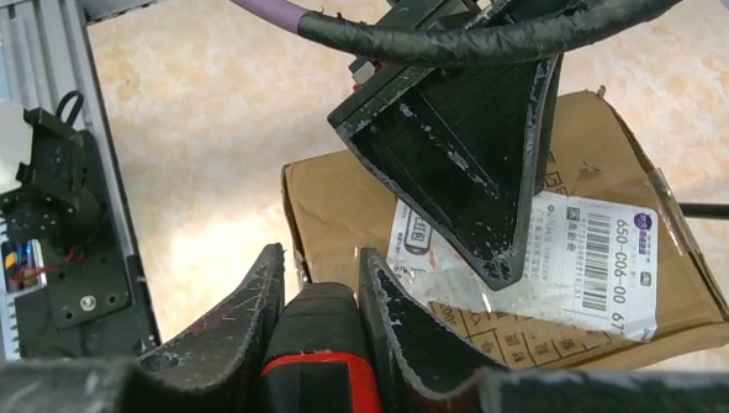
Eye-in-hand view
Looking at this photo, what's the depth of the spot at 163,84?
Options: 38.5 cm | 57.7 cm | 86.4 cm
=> 57.7 cm
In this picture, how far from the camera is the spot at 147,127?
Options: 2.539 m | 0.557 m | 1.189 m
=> 0.557 m
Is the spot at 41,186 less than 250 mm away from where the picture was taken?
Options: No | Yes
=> No
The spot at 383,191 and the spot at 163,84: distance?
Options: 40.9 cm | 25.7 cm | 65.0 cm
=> 40.9 cm
